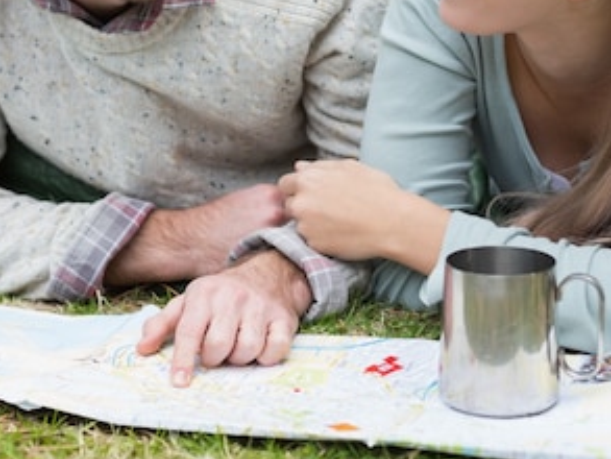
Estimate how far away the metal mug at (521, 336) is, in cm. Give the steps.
Edge pixels: (520, 247), (520, 418)
Real span: about 18.7 cm
Span in the image = 418 - 247 = 171 px
Focal length: about 1570 px
Distance = focal length * real span / span in the image = 1570 * 18.7 / 171 = 171.7 cm
